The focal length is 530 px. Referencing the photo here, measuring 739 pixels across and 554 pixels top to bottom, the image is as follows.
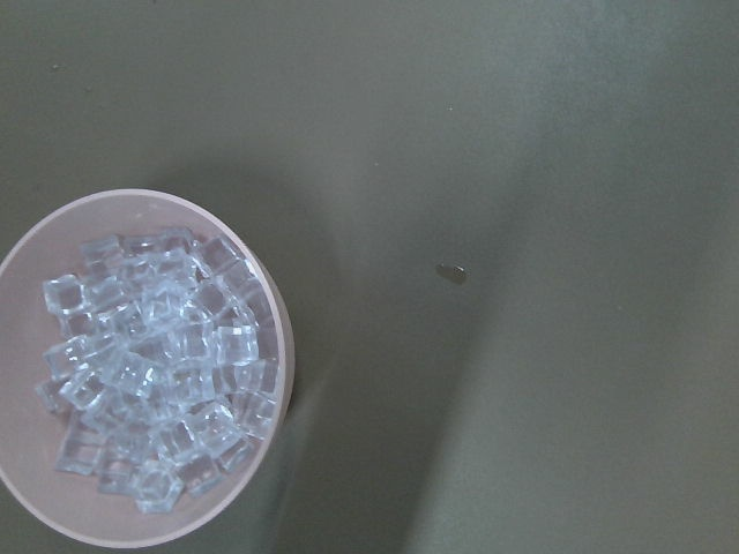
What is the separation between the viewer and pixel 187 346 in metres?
0.340

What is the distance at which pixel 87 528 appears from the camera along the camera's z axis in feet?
1.033

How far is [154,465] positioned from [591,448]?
0.917 ft

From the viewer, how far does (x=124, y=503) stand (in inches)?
13.22

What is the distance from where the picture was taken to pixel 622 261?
1.152 ft

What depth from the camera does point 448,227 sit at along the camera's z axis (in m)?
0.375

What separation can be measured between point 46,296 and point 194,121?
0.171m

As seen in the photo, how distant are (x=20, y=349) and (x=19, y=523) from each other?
0.176m

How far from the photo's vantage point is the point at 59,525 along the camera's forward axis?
30.8 cm

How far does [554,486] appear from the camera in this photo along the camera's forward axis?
1.131 ft

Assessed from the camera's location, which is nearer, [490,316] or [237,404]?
[237,404]

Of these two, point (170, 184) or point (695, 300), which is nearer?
point (695, 300)

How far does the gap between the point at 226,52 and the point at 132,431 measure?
29.1cm

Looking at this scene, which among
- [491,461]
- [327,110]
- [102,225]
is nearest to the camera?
[102,225]

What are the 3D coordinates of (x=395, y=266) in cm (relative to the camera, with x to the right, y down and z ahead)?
(1.7, -0.7, 38.0)

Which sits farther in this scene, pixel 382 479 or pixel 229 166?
pixel 229 166

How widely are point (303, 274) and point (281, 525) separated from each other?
178 millimetres

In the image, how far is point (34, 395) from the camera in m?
0.341

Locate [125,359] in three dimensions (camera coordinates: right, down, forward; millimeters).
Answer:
(-159, 55, 346)

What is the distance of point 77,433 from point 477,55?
0.375 m

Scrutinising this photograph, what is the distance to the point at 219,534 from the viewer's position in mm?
382

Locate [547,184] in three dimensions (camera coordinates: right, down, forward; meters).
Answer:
(0.121, -0.062, 0.365)

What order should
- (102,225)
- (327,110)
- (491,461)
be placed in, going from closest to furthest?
(102,225)
(491,461)
(327,110)
